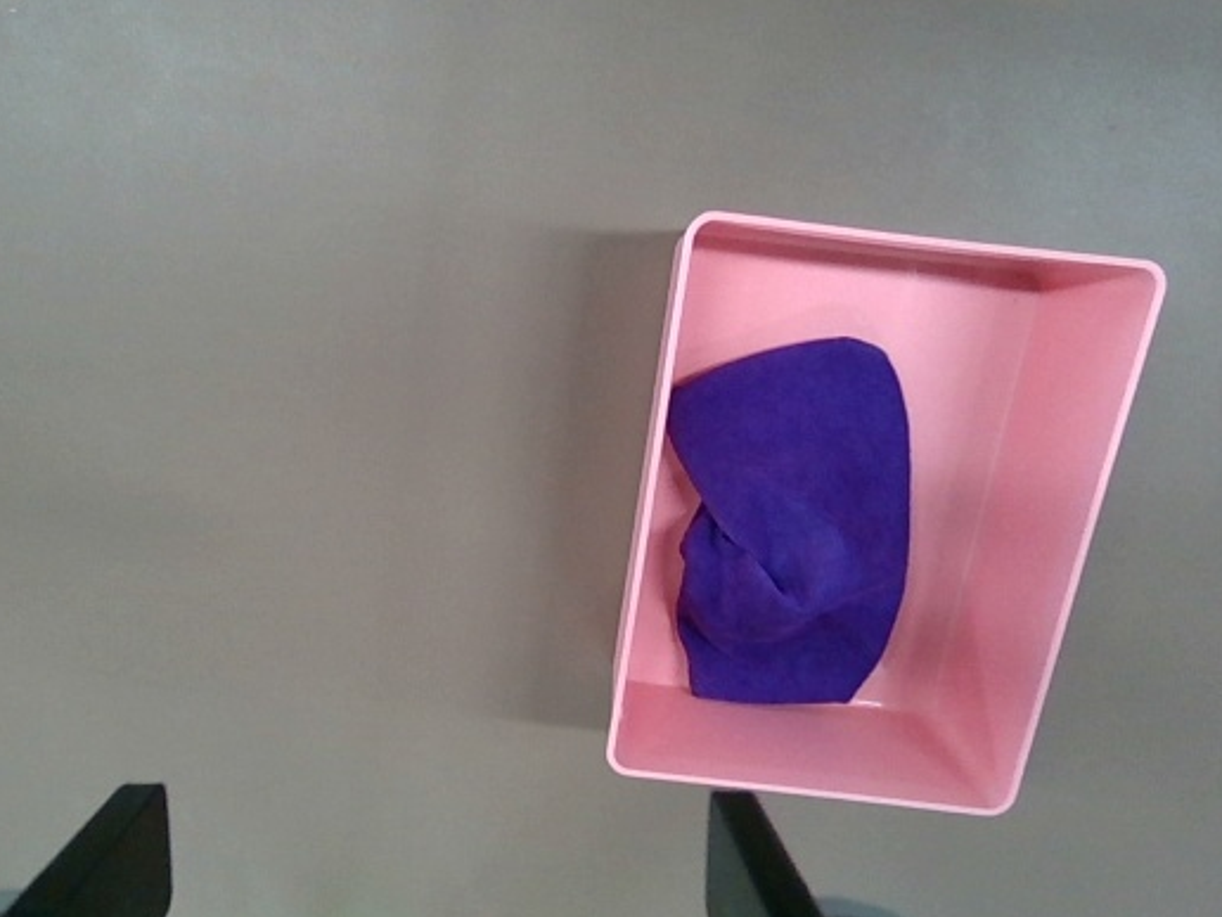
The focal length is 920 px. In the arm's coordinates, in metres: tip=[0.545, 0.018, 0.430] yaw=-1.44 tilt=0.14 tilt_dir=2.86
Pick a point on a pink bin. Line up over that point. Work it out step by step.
Pink bin: at (645, 496)
Where the gripper would land: (522, 405)
Gap right in the image ≈ 0.071 m
Gap up in the image ≈ -0.041 m
Image right, in the arm's axes = (cos(yaw), sin(yaw)) = (cos(-1.44), sin(-1.44)) = (0.130, -0.991)
Image up, in the arm's axes = (-sin(yaw), cos(yaw)) = (0.991, 0.130)
Move = gap right · image right + gap up · image up = 0.071 · (0.130, -0.991) + (-0.041) · (0.991, 0.130) = (-0.031, -0.076) m
Goal = tip + move = (0.545, 0.018) + (-0.031, -0.076) = (0.514, -0.058) m
Distance to move = √((-0.031)² + (-0.076)²) = 0.082 m
Lined up already (within 0.02 m)? 0.082 ≥ 0.02, so no
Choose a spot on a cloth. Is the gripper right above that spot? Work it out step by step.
Cloth: at (801, 520)
Where the gripper would land: (522, 405)
Gap right in the image ≈ 0.170 m
Gap up in the image ≈ -0.065 m
Image right, in the arm's axes = (cos(yaw), sin(yaw)) = (cos(-1.44), sin(-1.44)) = (0.130, -0.991)
Image up, in the arm's axes = (-sin(yaw), cos(yaw)) = (0.991, 0.130)
Move = gap right · image right + gap up · image up = 0.170 · (0.130, -0.991) + (-0.065) · (0.991, 0.130) = (-0.042, -0.177) m
Goal = tip + move = (0.545, 0.018) + (-0.042, -0.177) = (0.503, -0.159) m
Distance to move = √((-0.042)² + (-0.177)²) = 0.182 m
Lined up (within 0.02 m)? 0.182 ≥ 0.02, so no
